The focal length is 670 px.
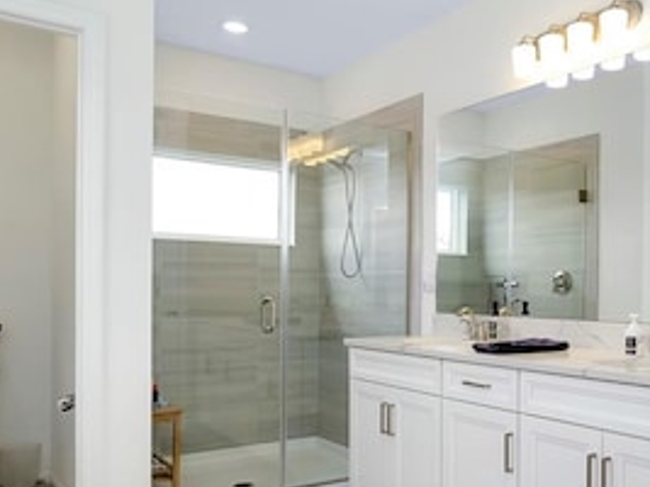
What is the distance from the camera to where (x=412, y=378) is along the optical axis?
2900mm

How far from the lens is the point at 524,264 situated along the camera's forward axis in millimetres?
3174

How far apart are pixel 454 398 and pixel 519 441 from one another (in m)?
0.40

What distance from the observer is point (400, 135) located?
4069mm

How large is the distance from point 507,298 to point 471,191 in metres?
0.63

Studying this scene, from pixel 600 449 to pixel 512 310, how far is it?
4.36 ft

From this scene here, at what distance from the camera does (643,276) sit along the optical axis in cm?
249

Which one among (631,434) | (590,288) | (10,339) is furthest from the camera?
(10,339)

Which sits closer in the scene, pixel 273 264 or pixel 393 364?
pixel 393 364

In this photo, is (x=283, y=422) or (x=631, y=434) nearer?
(x=631, y=434)

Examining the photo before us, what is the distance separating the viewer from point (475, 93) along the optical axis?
3454 mm

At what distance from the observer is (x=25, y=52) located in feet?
14.4

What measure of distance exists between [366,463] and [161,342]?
1393 mm

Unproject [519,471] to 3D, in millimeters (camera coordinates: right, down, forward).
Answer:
(697, 817, 2257)

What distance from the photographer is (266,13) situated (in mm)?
3972

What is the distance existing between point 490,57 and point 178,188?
6.00 ft

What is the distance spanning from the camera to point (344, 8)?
379cm

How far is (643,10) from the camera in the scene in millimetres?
2538

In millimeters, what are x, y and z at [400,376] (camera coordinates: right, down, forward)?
(353, 601, 2991)

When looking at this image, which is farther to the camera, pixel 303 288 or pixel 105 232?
pixel 303 288

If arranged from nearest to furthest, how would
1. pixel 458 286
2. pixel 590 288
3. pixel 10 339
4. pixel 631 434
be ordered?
pixel 631 434 → pixel 590 288 → pixel 458 286 → pixel 10 339

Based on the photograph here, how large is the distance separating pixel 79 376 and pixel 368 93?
100.0 inches

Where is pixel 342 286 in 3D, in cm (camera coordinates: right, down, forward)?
(14, 27, 428)
